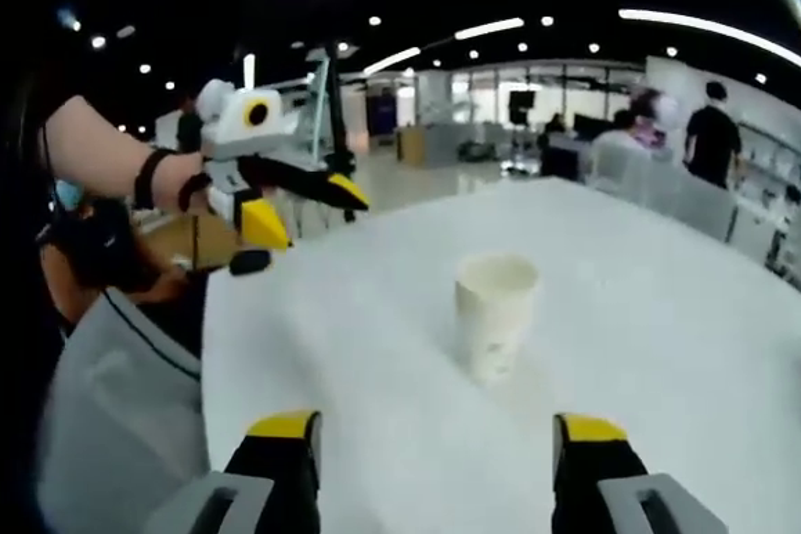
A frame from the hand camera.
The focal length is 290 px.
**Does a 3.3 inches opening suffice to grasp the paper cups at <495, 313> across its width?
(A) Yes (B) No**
(A) Yes

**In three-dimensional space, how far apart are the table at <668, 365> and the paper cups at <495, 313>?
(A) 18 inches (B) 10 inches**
(B) 10 inches

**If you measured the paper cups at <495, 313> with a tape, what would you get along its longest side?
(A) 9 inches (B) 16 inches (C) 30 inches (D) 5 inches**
(D) 5 inches

